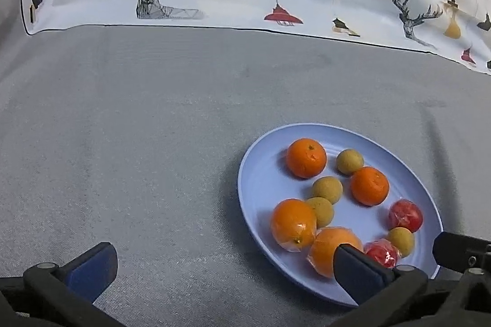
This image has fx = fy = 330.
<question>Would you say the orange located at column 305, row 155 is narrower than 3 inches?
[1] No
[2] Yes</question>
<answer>[2]</answer>
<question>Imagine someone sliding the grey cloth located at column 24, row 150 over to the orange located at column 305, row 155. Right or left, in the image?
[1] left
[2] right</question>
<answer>[2]</answer>
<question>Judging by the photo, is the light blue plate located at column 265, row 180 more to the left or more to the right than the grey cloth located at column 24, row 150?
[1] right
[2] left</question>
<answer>[1]</answer>
